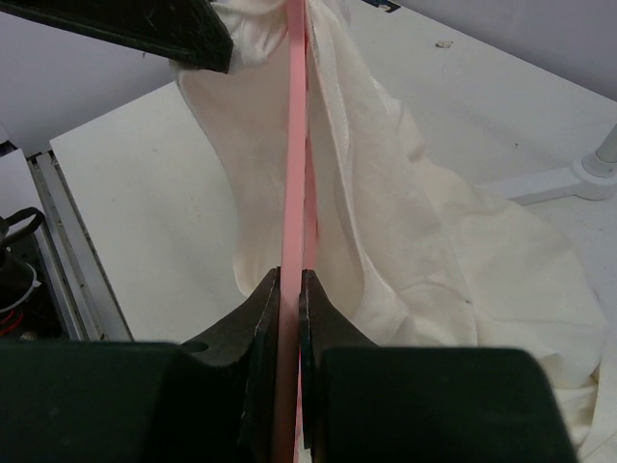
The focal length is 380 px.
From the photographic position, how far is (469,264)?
0.370 metres

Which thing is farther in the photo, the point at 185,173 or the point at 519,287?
the point at 185,173

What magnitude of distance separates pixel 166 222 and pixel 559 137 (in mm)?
540

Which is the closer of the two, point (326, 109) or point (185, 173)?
point (326, 109)

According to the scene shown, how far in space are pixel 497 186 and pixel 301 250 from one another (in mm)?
397

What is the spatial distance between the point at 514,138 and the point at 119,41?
518 mm

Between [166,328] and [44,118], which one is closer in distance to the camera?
[166,328]

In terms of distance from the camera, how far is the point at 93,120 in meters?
0.655

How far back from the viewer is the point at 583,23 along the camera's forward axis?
1.730ft

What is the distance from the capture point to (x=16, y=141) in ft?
2.084

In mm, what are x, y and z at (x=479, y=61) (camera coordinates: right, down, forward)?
(283, -292, 620)

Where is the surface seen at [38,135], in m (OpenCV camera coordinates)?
(-0.471, -0.177, 0.649)

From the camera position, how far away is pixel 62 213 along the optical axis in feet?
1.793

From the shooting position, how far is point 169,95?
670mm

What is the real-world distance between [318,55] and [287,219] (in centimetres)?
7.9

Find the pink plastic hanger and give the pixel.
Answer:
[295, 145]

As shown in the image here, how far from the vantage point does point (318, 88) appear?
0.538 feet

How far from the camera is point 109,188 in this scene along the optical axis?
21.63 inches
